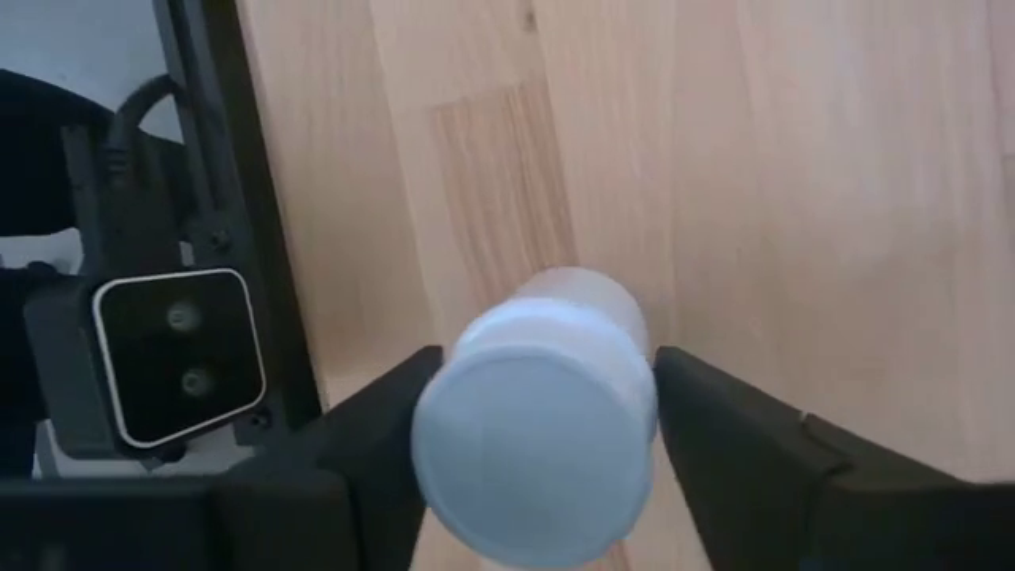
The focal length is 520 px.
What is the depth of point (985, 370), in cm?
11.7
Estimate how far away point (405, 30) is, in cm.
15.0
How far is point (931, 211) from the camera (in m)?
0.116
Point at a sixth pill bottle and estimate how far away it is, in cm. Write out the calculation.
Position in the image: (536, 416)
Opposite edges: (413, 417), (655, 417)
Size in pixels = 655 - 413 = 242 px
Real size: about 3.7 cm
Distance from the camera = focal length * real size / size in pixels = 520 * 3.7 / 242 = 8.0 cm
